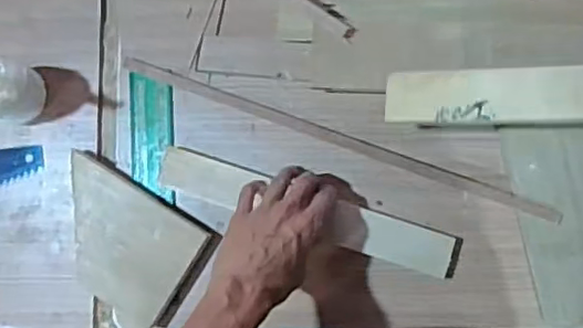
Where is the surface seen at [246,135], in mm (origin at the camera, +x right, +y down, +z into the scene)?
(-48, -31, 685)

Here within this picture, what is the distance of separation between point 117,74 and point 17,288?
10.08 inches

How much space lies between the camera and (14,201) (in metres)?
0.72

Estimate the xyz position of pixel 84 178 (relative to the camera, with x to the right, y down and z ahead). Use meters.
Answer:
(-0.218, 0.015, 0.694)

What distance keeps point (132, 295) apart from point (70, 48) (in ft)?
0.95

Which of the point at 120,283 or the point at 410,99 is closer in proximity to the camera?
the point at 410,99

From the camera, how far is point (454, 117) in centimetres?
57.9

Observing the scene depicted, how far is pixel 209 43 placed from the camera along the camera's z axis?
27.28 inches

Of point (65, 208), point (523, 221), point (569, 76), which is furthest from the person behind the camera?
point (65, 208)

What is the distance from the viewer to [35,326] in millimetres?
714

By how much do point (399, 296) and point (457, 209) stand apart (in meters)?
0.11

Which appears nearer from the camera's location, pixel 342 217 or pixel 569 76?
pixel 569 76

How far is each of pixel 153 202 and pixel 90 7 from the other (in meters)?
0.23

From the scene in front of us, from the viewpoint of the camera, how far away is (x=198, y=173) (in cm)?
66.9

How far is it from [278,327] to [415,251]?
27.3cm

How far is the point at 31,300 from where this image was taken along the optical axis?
71.4 centimetres

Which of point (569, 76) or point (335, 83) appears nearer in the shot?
point (569, 76)

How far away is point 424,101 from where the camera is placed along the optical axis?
588 millimetres

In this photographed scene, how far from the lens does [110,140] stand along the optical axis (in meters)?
0.71

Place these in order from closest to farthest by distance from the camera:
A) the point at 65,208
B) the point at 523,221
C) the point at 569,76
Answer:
the point at 569,76 < the point at 523,221 < the point at 65,208

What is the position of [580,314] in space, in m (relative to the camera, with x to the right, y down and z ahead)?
(0.284, 0.148, 0.598)

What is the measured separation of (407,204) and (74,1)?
43.3 centimetres

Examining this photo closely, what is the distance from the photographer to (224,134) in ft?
2.26
